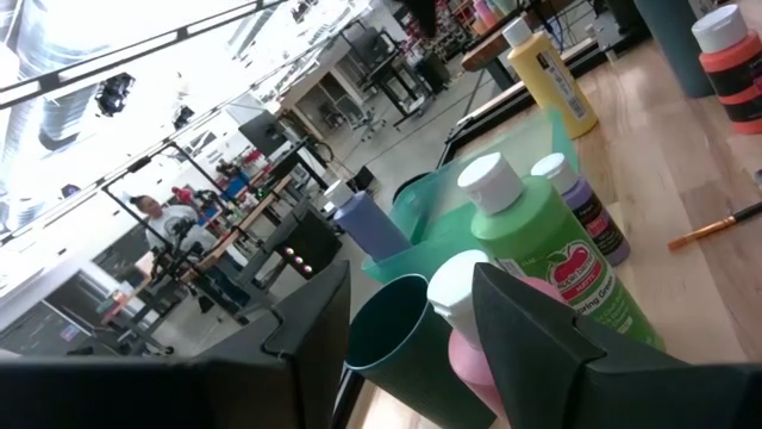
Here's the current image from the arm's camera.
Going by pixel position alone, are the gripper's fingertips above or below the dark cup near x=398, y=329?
Above.
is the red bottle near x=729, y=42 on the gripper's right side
Yes.
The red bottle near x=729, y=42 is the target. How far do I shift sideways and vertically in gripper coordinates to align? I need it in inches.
Right by 9.5 in, then up by 3.2 in.
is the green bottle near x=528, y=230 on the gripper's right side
Yes.
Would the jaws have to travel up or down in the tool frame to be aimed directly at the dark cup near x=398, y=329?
Down.
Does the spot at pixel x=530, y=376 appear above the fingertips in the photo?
No.
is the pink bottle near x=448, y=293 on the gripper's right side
Yes.
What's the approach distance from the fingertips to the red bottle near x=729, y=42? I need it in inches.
8.3 in.
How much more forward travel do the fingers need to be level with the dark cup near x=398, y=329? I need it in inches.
6.4 in.
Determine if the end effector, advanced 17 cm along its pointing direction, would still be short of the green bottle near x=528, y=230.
No.
